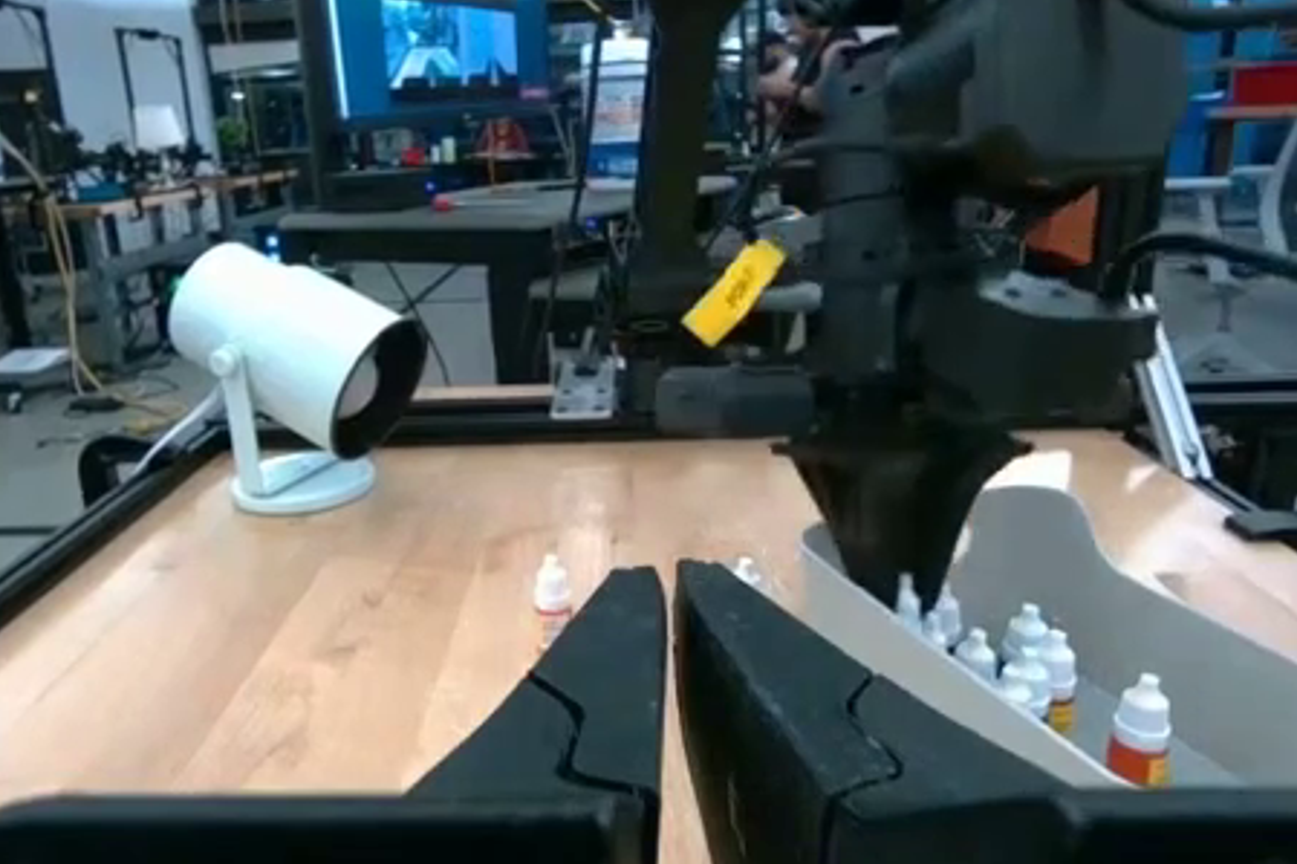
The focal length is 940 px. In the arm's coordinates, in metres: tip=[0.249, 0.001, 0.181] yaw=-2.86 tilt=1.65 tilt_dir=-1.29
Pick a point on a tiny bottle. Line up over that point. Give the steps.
Tiny bottle: at (1145, 715)
Where the gripper would land: below the image
Offset right in the image ≈ 0.167 m
Offset up in the image ≈ 0.160 m
Image right, in the arm's axes = (cos(yaw), sin(yaw)) = (cos(-2.86), sin(-2.86)) = (-0.961, -0.278)
Image up, in the arm's axes = (-sin(yaw), cos(yaw)) = (0.278, -0.961)
Move = offset right · image right + offset up · image up = 0.167 · (-0.961, -0.278) + 0.160 · (0.278, -0.961) = (-0.116, -0.200) m
Target = tip + move = (0.249, 0.001) + (-0.116, -0.200) = (0.133, -0.199) m
Distance to move = √((-0.116)² + (-0.200)²) = 0.231 m
Lined up before the move (within 0.02 m)? 0.231 ≥ 0.02, so no
